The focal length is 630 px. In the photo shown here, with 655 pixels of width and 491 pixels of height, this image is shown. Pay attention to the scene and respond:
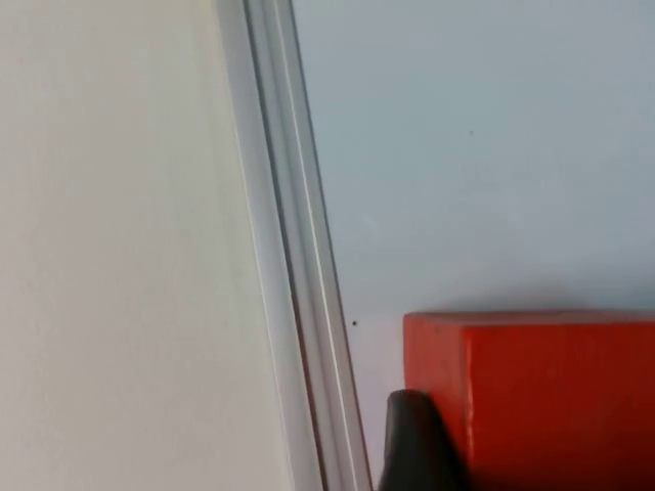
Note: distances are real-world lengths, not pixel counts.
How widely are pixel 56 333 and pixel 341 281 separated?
0.217 ft

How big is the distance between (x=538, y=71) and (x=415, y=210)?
50mm

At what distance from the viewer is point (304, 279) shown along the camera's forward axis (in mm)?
150

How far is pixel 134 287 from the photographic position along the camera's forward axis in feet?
0.48

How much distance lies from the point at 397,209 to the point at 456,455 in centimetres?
7.1

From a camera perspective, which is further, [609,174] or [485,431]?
[609,174]

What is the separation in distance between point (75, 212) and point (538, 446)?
111 millimetres

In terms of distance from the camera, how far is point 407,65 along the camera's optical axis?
6.23 inches

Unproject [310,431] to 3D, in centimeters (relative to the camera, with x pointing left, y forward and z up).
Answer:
(0.5, 14.8, -4.1)

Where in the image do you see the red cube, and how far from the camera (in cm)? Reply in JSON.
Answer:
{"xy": [552, 399], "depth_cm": 9.4}

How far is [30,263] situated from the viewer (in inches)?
5.65

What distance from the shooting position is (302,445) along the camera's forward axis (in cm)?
14.8

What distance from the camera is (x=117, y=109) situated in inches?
5.89

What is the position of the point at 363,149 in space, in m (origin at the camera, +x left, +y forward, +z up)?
(-0.008, 0.154, 0.026)

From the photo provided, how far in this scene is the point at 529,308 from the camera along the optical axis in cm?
15.8

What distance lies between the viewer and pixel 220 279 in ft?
0.49

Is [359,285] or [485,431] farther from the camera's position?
[359,285]

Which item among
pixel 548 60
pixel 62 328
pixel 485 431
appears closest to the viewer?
pixel 485 431
